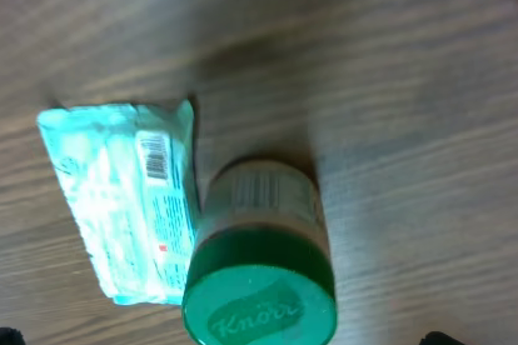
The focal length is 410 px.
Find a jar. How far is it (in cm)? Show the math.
Pixel: (259, 296)
Endpoints: (190, 263), (329, 263)
Span in the image = 329 - 190 = 139 px
Real span ≈ 5.8 cm
Depth = focal length * real span / span in the image = 410 * 5.8 / 139 = 17.1 cm
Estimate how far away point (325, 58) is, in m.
0.186
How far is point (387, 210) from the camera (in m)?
0.230
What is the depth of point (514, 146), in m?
0.201
